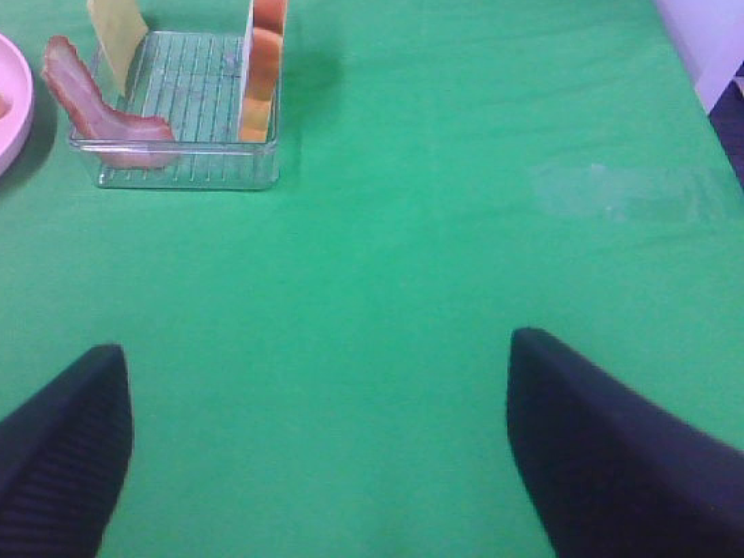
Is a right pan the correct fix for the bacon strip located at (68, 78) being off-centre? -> No.
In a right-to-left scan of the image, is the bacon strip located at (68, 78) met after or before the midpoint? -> After.
